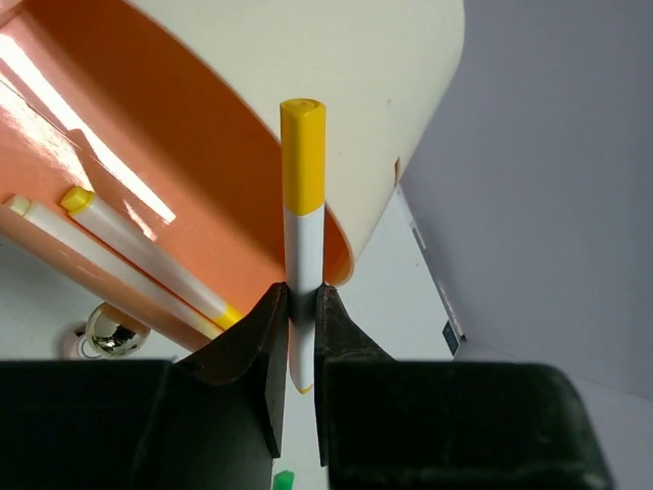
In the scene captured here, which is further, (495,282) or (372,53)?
(495,282)

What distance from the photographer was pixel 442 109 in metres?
0.517

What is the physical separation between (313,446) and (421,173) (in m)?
0.445

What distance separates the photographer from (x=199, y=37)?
0.128 m

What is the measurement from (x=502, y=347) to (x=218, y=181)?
0.874 meters

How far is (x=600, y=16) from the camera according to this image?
1.165ft

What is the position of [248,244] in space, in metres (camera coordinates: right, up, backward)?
(-0.040, 0.003, -0.230)

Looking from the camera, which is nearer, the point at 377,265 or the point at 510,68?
the point at 510,68

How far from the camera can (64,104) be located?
15.7cm

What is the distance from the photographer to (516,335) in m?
0.826

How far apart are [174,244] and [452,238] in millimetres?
591

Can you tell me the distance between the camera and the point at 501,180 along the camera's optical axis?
0.549 meters

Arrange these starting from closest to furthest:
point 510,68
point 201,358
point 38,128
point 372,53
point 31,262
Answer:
point 201,358 < point 38,128 < point 372,53 < point 31,262 < point 510,68

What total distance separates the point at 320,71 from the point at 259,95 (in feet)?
0.103

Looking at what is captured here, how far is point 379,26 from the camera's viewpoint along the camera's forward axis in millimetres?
174

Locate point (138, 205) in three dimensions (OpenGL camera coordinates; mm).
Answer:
(-83, 20, -184)

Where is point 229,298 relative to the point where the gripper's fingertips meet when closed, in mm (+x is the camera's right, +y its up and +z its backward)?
(-46, -11, -78)

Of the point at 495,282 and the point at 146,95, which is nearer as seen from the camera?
the point at 146,95

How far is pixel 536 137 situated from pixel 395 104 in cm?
36.5

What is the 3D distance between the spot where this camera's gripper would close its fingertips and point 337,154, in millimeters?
59

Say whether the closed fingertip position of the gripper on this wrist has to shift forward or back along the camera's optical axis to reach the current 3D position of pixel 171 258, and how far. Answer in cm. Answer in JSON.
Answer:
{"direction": "forward", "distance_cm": 3.7}

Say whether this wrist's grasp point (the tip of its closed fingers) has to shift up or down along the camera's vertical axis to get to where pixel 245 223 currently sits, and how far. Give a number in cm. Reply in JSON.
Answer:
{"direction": "up", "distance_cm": 3.1}

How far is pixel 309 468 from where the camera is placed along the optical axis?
0.591 metres

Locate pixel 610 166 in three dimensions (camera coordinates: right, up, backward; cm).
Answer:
(33.2, 9.3, -45.1)

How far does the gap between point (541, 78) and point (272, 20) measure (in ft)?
1.271

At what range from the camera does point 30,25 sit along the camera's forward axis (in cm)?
14.4

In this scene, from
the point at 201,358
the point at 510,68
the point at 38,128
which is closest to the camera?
the point at 201,358
